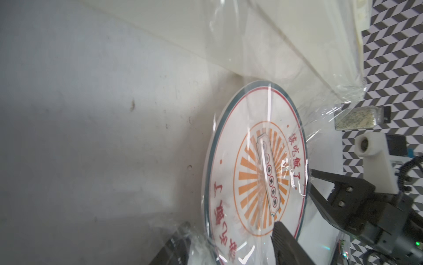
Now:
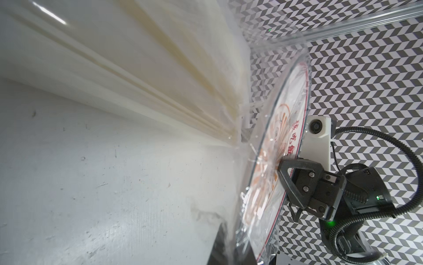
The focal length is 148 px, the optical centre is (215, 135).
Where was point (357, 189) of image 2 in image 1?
moved
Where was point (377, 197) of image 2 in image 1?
moved
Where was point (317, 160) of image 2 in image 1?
moved
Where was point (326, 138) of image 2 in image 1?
moved
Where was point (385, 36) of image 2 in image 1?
out of view
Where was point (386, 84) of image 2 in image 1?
out of view
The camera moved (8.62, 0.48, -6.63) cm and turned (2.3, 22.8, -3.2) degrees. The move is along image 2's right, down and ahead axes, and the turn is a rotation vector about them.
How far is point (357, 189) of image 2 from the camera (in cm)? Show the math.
Match in image 1: it moved, so can't triangulate
Depth by eye ~ 23.1 cm
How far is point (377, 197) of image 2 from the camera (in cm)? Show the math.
Match in image 1: it moved, so can't triangulate
Depth by eye ~ 22.0 cm
